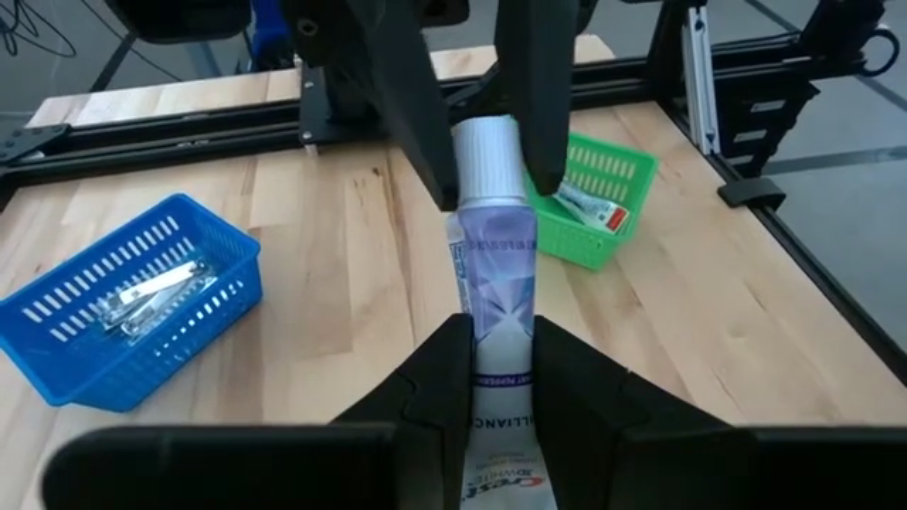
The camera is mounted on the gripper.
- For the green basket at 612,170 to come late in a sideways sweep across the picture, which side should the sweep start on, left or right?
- left
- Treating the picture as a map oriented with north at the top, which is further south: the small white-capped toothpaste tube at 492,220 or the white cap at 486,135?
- the small white-capped toothpaste tube
